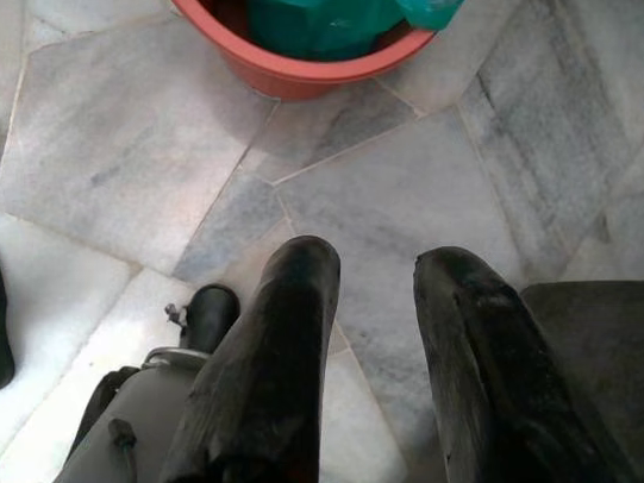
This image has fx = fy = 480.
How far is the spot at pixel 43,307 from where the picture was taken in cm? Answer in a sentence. The spot at pixel 43,307 has a depth from the camera of 61.0 centimetres.
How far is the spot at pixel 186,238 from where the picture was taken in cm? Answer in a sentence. The spot at pixel 186,238 has a depth from the camera of 63.1 centimetres.
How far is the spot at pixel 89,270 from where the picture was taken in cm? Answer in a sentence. The spot at pixel 89,270 has a depth from the camera of 61.7 centimetres.
